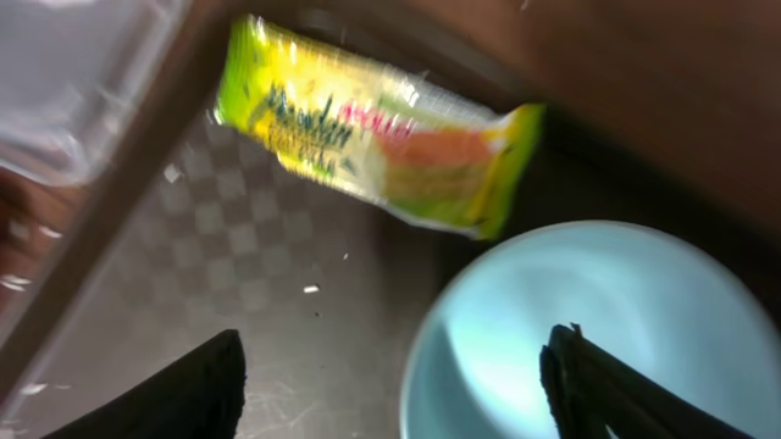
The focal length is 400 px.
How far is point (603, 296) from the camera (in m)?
0.162
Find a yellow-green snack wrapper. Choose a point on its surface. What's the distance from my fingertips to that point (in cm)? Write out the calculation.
Where the fingertips would meet: at (386, 363), depth: about 9.5 cm
Yellow-green snack wrapper: at (364, 128), depth: about 15.8 cm
Forward = object depth - fingertip depth = 15.8 - 9.5 = 6.3 cm
Right of the fingertips: about -0.9 cm
Down from the fingertips: about -7.0 cm
Straight-line distance = sqrt(forward^2 + right^2 + down^2) = sqrt(6.3^2 + (-0.9)^2 + (-7.0)^2) = 9.5 cm
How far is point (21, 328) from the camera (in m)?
0.164
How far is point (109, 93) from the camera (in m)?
0.167
